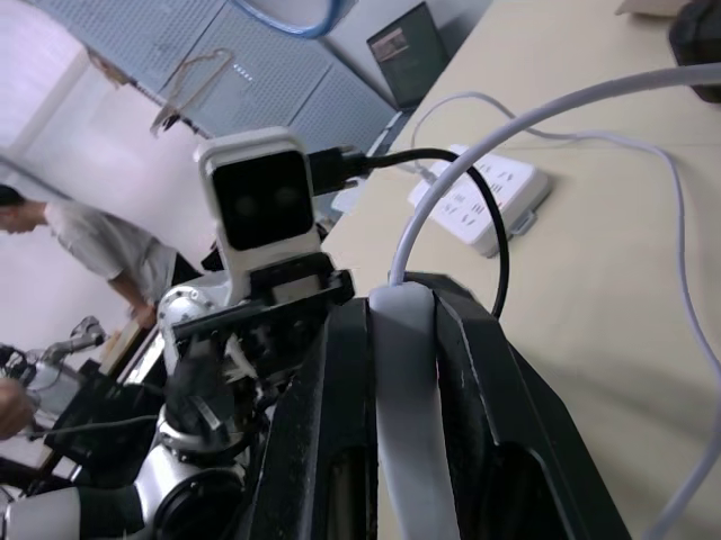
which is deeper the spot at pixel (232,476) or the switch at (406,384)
The spot at pixel (232,476).
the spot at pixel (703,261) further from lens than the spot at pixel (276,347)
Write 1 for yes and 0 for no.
1
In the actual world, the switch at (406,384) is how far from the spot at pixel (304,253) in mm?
124 millimetres.
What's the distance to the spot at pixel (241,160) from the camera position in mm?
178 millimetres.
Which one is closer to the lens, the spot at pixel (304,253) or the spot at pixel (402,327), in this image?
The spot at pixel (402,327).
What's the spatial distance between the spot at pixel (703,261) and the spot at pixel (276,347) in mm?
234 millimetres.
